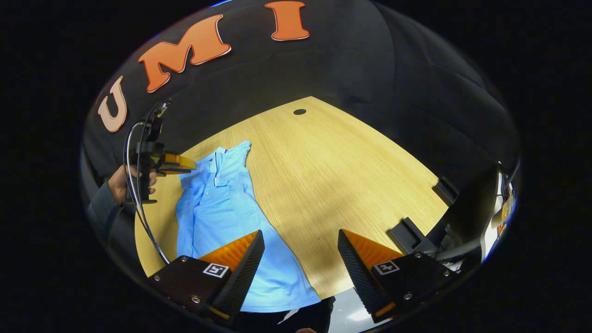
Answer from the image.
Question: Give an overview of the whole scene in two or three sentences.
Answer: A fisheye view looks down on a light wooden table with a light blue shirt laid out on its left side. Black and orange gripper fingers reach in from the bottom, and at the left a hand holds another device with cables and a yellow-orange tip. Behind the table is a dark backdrop with large orange letters on it.

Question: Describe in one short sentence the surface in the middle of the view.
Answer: It is a light wood-coloured tabletop with a small dark round spot near its far edge.

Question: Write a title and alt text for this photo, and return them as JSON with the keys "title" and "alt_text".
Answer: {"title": "Blue Shirt on a Wooden Table", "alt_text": "Fisheye view of a light blue shirt lying on a wooden table, with black and orange gripper fingers in front and a hand holding another device at the left."}

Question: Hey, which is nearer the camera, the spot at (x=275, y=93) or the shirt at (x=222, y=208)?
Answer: The shirt at (x=222, y=208).

